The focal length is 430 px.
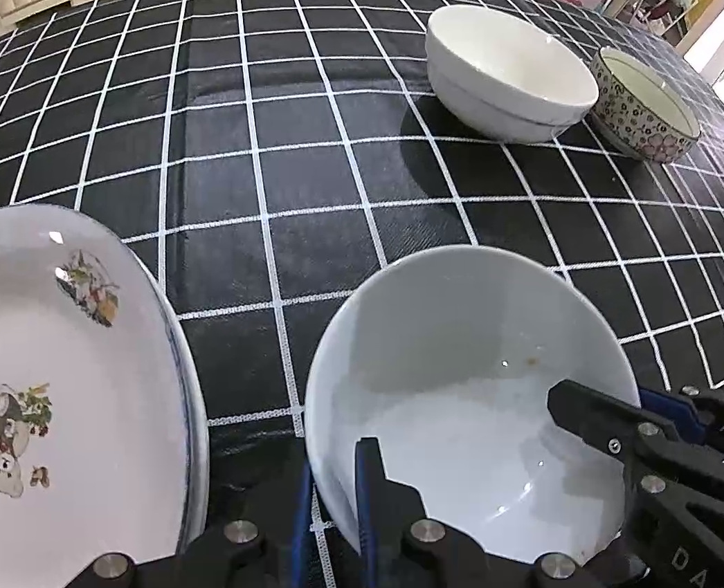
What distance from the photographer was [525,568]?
0.066m

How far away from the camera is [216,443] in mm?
146

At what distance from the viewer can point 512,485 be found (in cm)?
14.0

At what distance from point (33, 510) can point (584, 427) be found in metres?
0.200

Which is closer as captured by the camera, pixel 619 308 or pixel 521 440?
pixel 521 440

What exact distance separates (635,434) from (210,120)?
251 mm

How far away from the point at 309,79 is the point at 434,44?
8.7 centimetres

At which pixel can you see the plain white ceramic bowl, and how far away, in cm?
[464,405], 15.3 cm

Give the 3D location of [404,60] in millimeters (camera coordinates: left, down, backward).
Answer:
(-33, -172, -278)

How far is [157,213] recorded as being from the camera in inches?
7.40

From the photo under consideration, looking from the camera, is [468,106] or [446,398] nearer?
[446,398]

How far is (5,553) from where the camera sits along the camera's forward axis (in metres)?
0.094

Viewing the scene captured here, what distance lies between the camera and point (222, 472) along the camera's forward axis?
142 millimetres

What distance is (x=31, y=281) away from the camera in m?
0.132

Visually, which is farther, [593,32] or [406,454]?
[593,32]

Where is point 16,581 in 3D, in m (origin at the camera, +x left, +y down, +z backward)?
(0.131, 0.106, -0.091)

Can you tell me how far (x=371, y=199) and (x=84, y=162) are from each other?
165mm

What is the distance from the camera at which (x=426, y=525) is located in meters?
0.074
